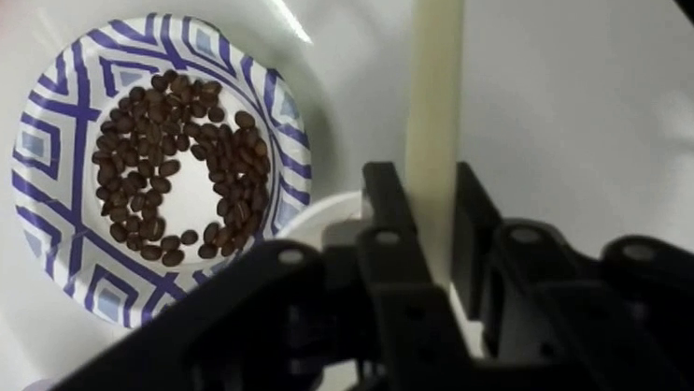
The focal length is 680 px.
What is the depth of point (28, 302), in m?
0.38
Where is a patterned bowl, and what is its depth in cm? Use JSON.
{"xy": [56, 150], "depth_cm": 36.0}
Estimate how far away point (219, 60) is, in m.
0.33
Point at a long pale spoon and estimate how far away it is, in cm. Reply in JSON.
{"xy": [439, 21], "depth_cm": 15.6}
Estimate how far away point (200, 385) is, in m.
0.09
